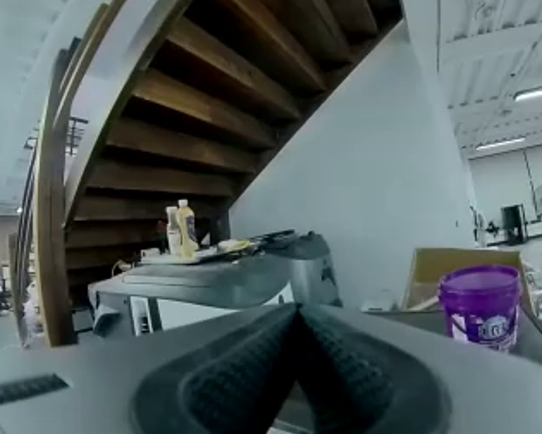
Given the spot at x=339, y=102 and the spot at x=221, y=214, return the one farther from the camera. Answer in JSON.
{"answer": "spot at x=221, y=214"}

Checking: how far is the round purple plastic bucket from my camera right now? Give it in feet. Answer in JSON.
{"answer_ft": 1.3}

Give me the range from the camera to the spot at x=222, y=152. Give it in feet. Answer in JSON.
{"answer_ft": 5.9}

